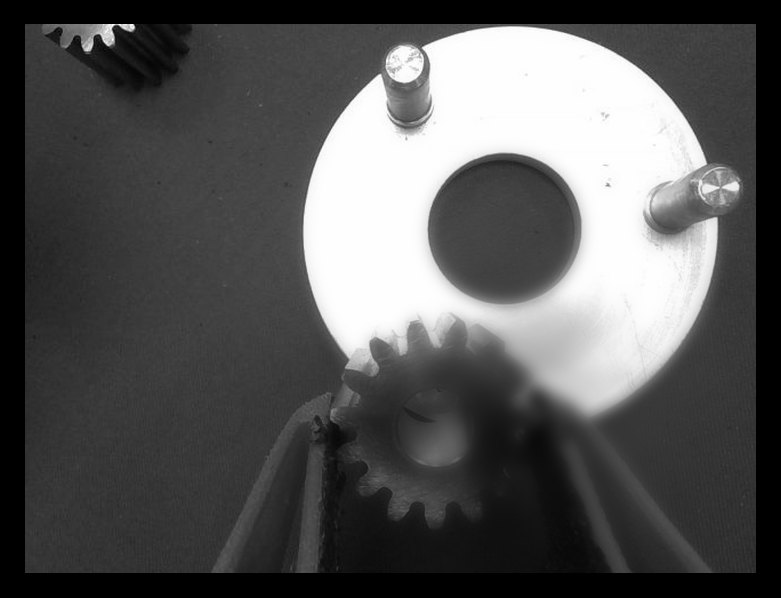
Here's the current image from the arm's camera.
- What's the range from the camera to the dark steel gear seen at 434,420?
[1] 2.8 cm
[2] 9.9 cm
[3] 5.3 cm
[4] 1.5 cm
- [2] 9.9 cm
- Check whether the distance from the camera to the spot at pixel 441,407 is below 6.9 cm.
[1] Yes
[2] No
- [2] No
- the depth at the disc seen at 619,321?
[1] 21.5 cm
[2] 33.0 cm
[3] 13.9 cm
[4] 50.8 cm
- [3] 13.9 cm
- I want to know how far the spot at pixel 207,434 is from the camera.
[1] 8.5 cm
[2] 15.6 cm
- [2] 15.6 cm
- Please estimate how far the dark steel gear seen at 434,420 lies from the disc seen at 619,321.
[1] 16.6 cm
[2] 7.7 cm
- [2] 7.7 cm
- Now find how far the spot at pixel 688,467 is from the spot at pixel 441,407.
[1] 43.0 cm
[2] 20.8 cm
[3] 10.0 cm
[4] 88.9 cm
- [3] 10.0 cm
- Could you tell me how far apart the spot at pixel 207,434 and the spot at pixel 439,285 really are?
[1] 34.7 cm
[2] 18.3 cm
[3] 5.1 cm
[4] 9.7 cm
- [4] 9.7 cm
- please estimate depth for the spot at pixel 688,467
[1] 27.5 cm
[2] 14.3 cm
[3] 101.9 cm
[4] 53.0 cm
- [2] 14.3 cm
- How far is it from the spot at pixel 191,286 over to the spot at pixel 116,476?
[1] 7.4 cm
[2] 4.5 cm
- [1] 7.4 cm
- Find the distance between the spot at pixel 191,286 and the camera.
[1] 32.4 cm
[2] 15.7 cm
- [2] 15.7 cm
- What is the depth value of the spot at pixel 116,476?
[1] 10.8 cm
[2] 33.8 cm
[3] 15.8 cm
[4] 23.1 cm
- [3] 15.8 cm
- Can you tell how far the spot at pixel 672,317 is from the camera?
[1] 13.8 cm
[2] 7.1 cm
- [1] 13.8 cm
